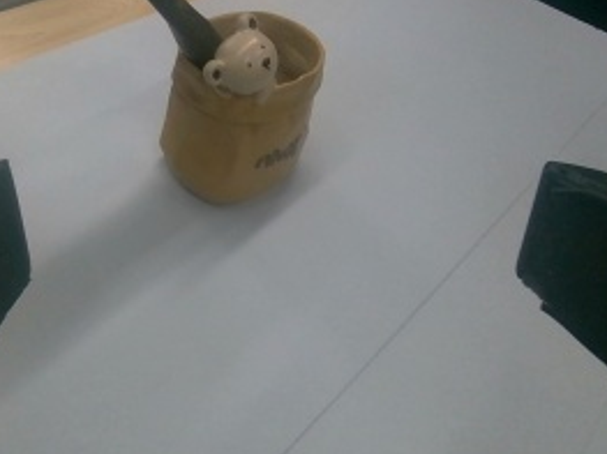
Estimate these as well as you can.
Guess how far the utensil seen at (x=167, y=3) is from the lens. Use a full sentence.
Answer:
The z-distance from the camera to the utensil seen at (x=167, y=3) is 20 cm.
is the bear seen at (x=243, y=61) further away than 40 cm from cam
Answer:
No.
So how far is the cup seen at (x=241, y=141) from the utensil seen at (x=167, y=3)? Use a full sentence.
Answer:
The direct distance between the cup seen at (x=241, y=141) and the utensil seen at (x=167, y=3) works out to 7 cm.
